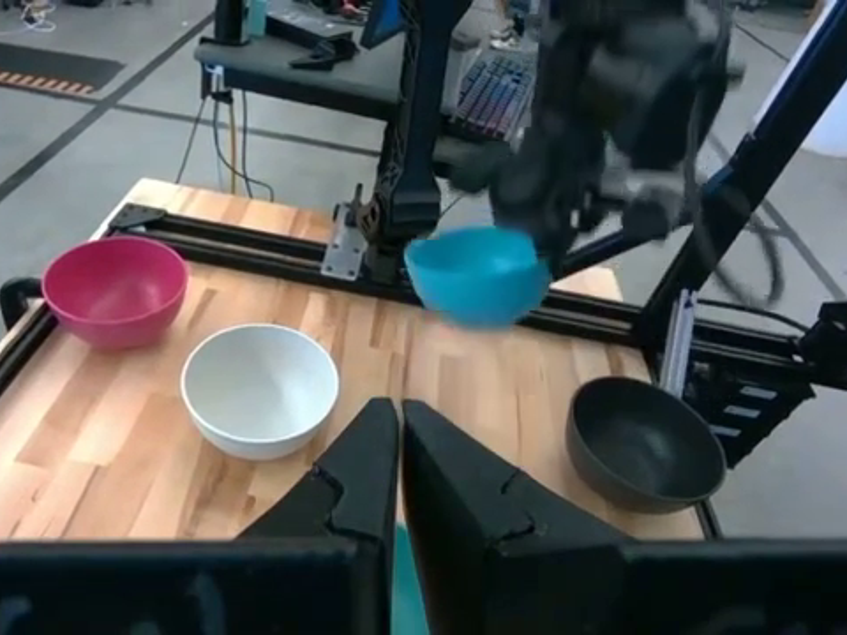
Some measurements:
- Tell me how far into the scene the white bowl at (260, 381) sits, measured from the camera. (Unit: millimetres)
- 606 mm
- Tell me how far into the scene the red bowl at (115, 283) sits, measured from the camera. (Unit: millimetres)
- 682 mm
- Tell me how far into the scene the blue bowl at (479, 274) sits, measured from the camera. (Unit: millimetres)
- 521 mm
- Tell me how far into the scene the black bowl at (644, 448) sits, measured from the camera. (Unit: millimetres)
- 602 mm
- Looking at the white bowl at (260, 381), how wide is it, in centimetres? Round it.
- 15 cm
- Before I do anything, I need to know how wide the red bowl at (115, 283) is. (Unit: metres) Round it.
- 0.15 m
